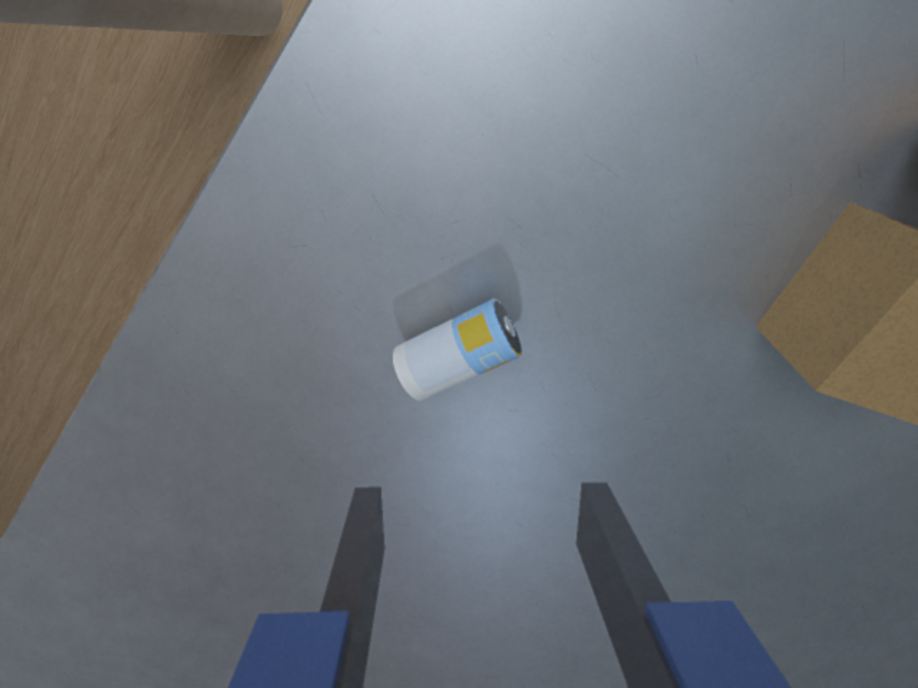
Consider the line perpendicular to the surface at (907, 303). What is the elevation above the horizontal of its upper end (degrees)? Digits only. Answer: 88
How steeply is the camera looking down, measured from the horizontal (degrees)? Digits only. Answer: 59
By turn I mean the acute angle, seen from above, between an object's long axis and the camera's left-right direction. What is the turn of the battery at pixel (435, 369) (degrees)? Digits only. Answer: 30
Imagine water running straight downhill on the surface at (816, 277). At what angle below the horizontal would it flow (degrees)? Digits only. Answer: 90
